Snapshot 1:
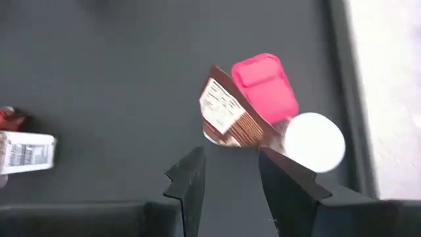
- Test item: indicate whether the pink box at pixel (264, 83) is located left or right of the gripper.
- right
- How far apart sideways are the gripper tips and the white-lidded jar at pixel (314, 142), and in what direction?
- right: 7.4cm
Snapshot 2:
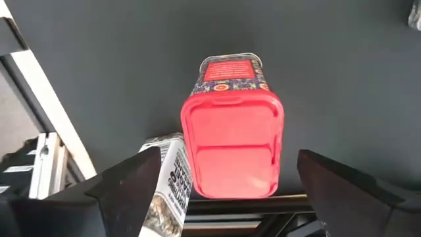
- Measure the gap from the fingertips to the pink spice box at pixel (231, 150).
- about 0.6cm
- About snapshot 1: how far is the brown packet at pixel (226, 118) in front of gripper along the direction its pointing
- about 9.3cm
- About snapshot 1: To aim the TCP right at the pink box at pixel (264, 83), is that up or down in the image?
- up
